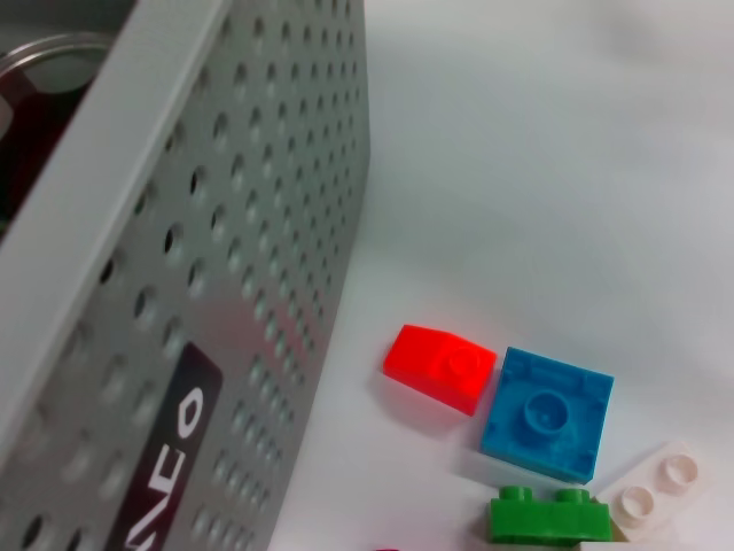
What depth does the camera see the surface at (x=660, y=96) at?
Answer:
0.266 m.
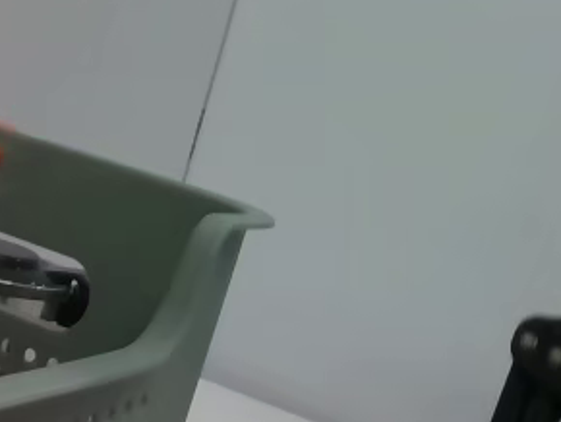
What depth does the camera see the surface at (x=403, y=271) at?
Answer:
0.916 m.
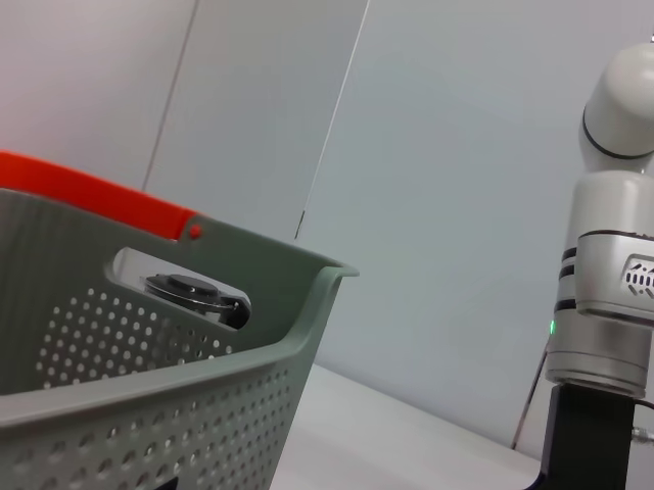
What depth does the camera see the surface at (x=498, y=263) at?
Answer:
0.839 m.
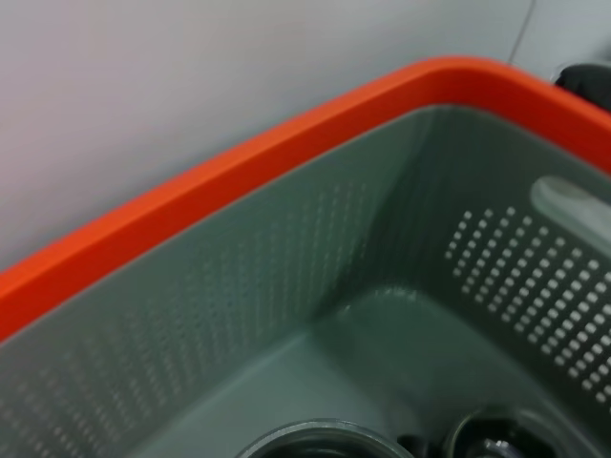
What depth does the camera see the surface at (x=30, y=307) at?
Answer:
0.209 m.
